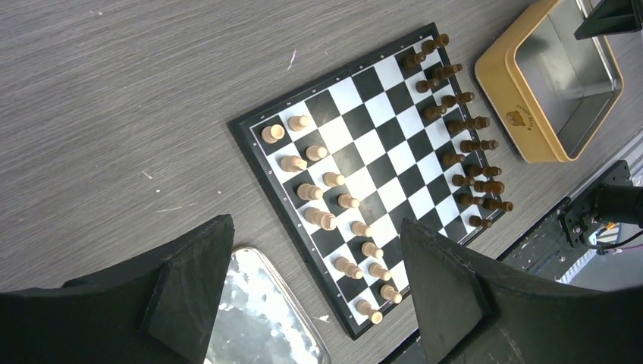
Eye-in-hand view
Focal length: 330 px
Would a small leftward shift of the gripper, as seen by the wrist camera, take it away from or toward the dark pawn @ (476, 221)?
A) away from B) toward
A
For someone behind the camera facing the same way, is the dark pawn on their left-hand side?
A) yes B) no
B
